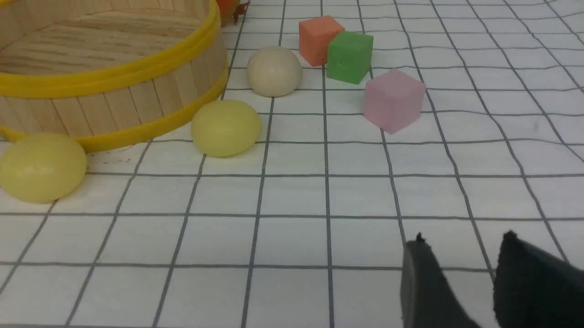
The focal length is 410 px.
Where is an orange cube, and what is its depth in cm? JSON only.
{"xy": [319, 28], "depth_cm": 40.1}
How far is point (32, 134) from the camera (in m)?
0.327
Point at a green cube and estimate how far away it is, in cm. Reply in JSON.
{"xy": [349, 53], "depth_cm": 38.1}
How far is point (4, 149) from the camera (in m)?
0.359
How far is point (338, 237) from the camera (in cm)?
27.1
